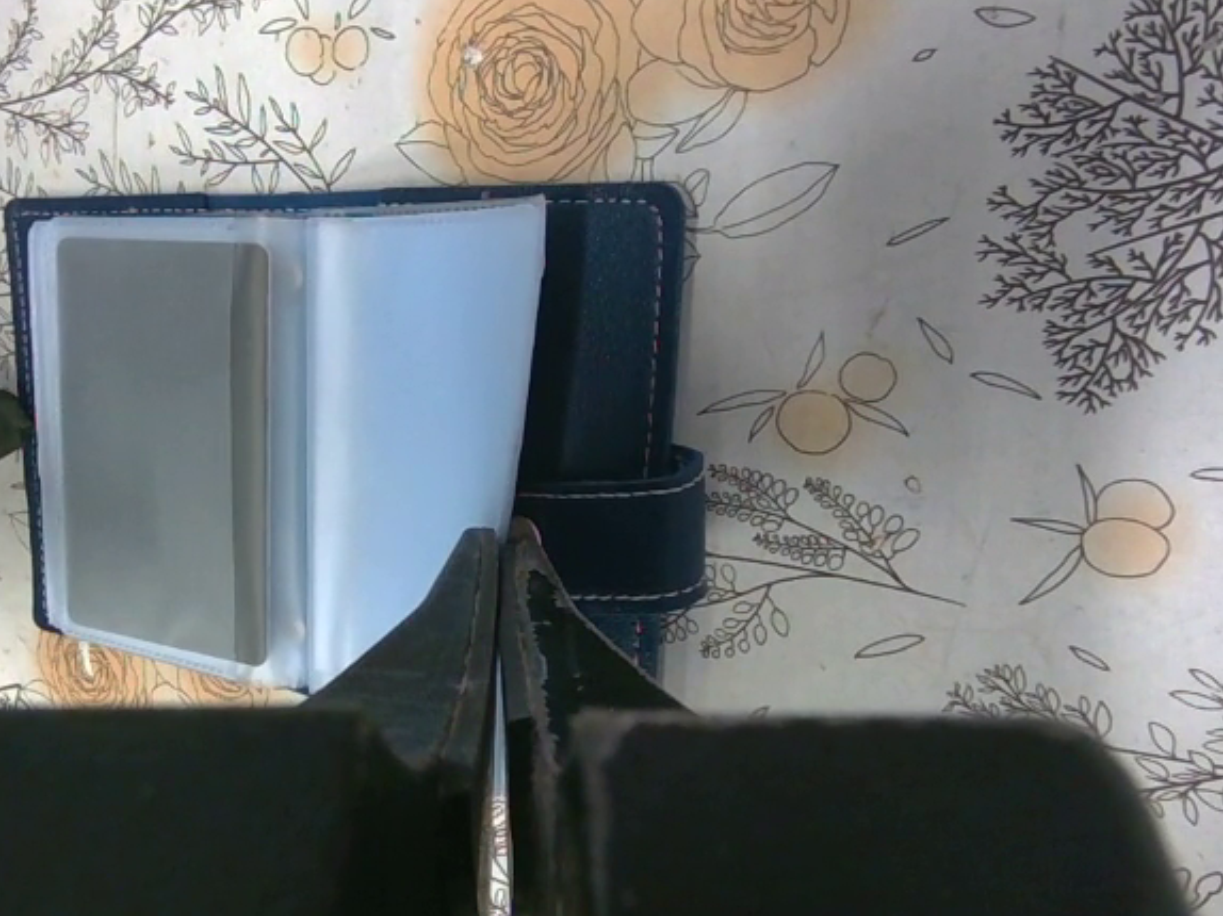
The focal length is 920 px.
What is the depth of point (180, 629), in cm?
19.6
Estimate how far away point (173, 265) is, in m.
0.18
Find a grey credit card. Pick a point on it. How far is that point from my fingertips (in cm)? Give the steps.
Where the fingertips would meet: pixel (502, 554), depth: about 14.9 cm
Grey credit card: pixel (162, 301), depth: about 18.2 cm
Ahead = object depth - fingertip depth = 18.2 - 14.9 = 3.3 cm
Right of the fingertips: about -6.7 cm
Down from the fingertips: about -4.6 cm
Total distance = sqrt(ahead^2 + right^2 + down^2) = sqrt(3.3^2 + (-6.7)^2 + (-4.6)^2) = 8.8 cm
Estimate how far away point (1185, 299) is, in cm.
12.8
